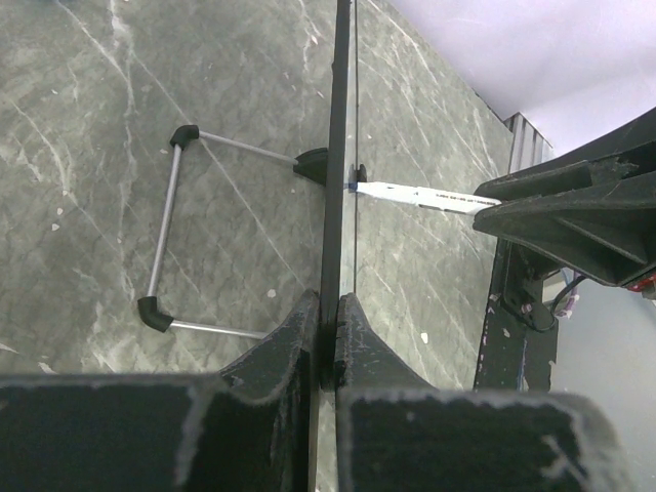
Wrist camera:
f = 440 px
Q1. Pixel (558, 364) vs pixel (37, 147): is the first one nearer the camera? Reply YES or NO.
A1. NO

Q2. Pixel (416, 178) vs pixel (654, 226): is the first one nearer the camera? Reply YES or NO.
A2. NO

Q3. Pixel (557, 169) vs pixel (456, 439): is the first one nearer the camera? Reply YES or NO.
A3. NO

Q4. How far is pixel (558, 364) to pixel (654, 226)?
A4. 0.386 meters

